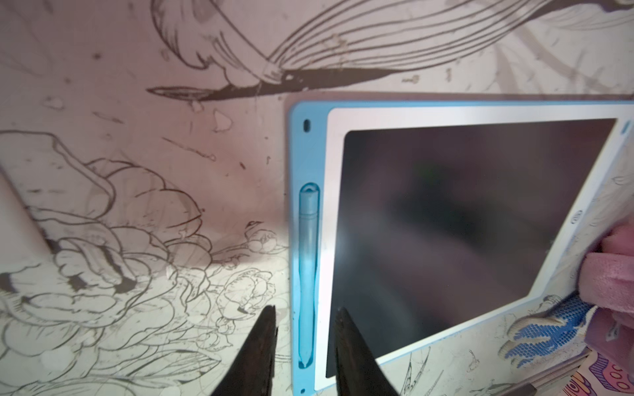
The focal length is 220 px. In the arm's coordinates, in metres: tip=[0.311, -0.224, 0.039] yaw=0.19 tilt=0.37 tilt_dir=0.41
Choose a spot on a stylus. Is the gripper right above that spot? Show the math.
Stylus: at (309, 193)
Where the gripper would land: (289, 277)
Offset right in the picture: about 0.011 m
Offset up in the picture: about 0.045 m
Picture right, in the arm's axes = (cos(yaw), sin(yaw)) = (cos(0.19), sin(0.19)) = (0.982, 0.189)
Picture up, in the arm's axes = (-sin(yaw), cos(yaw)) = (-0.189, 0.982)
Move = offset right * picture right + offset up * picture up = 0.011 * (0.982, 0.189) + 0.045 * (-0.189, 0.982) = (0.002, 0.046) m
New position = tip + move = (0.311, -0.224) + (0.002, 0.046) = (0.313, -0.178) m
Length of the move = sqrt(0.002^2 + 0.046^2) = 0.046 m
Lined up (within 0.02 m)? 0.046 >= 0.02, so no
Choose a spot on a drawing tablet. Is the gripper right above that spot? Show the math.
Drawing tablet: at (441, 197)
Where the gripper would land: (289, 277)
Offset right in the picture: about 0.094 m
Offset up in the picture: about 0.031 m
Picture right, in the arm's axes = (cos(yaw), sin(yaw)) = (cos(0.19), sin(0.19)) = (0.982, 0.189)
Picture up, in the arm's axes = (-sin(yaw), cos(yaw)) = (-0.189, 0.982)
Move = offset right * picture right + offset up * picture up = 0.094 * (0.982, 0.189) + 0.031 * (-0.189, 0.982) = (0.086, 0.048) m
New position = tip + move = (0.311, -0.224) + (0.086, 0.048) = (0.397, -0.176) m
Length of the move = sqrt(0.086^2 + 0.048^2) = 0.098 m
Lined up (within 0.02 m)? 0.098 >= 0.02, so no
